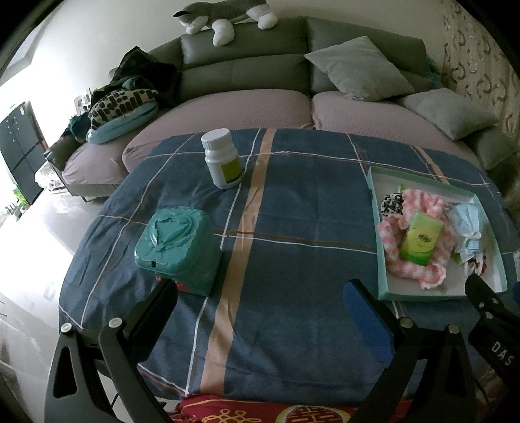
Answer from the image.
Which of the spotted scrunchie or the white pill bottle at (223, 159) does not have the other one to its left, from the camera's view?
the white pill bottle

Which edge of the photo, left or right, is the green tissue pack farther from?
left

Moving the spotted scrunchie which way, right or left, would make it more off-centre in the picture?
right

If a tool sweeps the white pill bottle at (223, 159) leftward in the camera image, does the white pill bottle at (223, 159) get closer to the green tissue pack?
no

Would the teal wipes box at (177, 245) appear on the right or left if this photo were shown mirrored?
right

